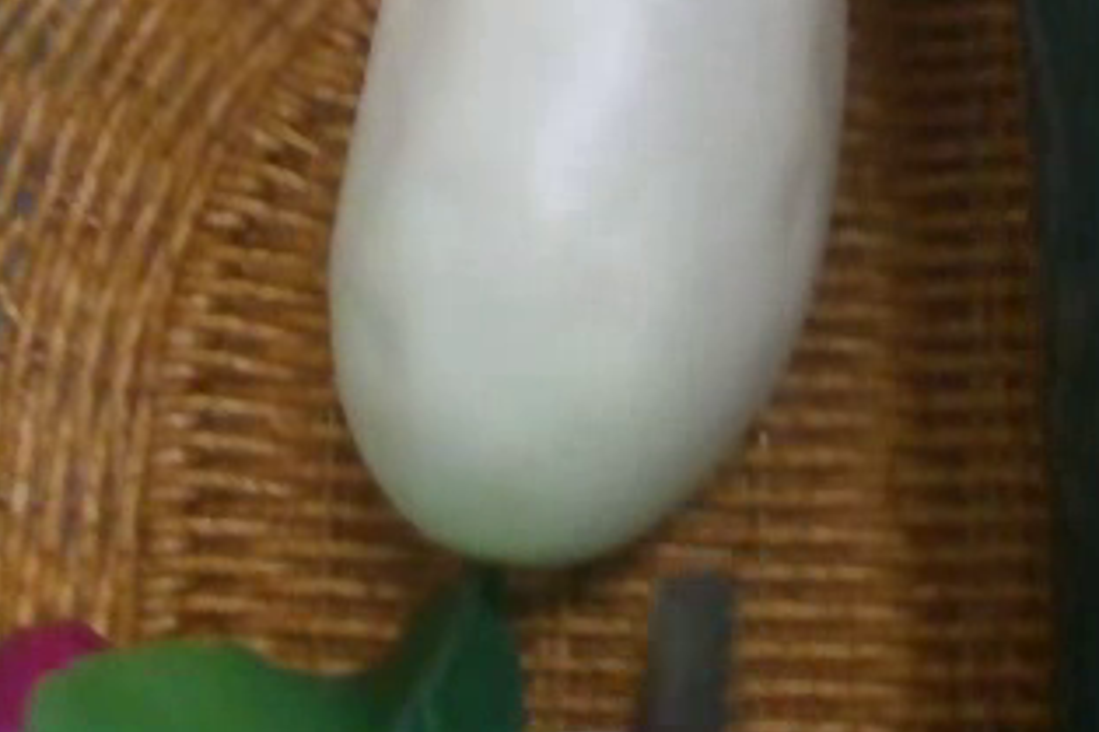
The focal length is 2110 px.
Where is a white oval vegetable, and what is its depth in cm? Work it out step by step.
Pixel: (593, 162)
Endpoints: (378, 28), (838, 120)
Size in the image = √((838 − 378)² + (120 − 28)²) = 469 px
Real size ≈ 5.7 cm
Depth = focal length × real size ÷ size in the image = 2110 × 5.7 ÷ 469 = 25.6 cm
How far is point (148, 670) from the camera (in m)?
0.26
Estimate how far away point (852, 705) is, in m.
0.27
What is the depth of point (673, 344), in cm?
24.3
